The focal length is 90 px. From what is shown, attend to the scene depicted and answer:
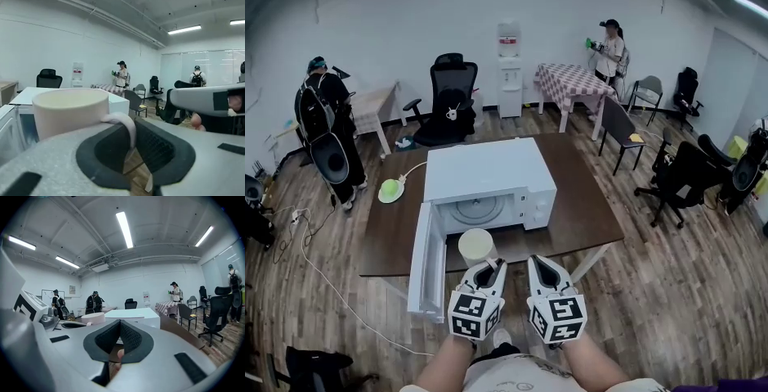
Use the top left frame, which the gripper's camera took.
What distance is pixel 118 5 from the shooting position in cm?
207.9

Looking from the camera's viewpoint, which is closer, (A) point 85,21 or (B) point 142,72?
(A) point 85,21

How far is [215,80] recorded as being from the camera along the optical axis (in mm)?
2677

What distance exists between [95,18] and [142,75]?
2.844 metres

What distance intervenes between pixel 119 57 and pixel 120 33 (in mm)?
883

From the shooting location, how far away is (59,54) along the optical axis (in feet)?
6.581

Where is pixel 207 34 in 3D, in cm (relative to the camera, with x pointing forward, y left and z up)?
(240.1, -352.4, 236.9)

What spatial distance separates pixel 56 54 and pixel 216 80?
210.22 inches

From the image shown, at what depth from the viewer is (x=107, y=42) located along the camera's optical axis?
2679mm

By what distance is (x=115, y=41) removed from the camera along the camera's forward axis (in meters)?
2.825

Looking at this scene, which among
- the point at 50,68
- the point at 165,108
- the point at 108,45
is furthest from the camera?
the point at 108,45

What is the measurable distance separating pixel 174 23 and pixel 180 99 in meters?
4.605

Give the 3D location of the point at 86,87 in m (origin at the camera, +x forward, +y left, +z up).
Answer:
(2.663, 1.036, 0.267)

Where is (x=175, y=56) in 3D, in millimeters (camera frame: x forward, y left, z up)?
(3660, -2464, 1833)

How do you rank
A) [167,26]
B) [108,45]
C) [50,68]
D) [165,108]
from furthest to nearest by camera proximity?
[167,26] > [108,45] > [50,68] > [165,108]

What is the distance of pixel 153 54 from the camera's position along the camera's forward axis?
417.6 centimetres

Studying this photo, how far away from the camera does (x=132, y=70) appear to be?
356.4 cm

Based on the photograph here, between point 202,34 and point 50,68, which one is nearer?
point 50,68

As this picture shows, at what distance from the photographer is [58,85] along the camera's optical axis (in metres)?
1.556

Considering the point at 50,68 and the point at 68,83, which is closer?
the point at 50,68

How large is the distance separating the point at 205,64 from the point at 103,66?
3929 mm

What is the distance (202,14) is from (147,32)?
233.2 cm

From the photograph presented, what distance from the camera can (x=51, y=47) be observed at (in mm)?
1845
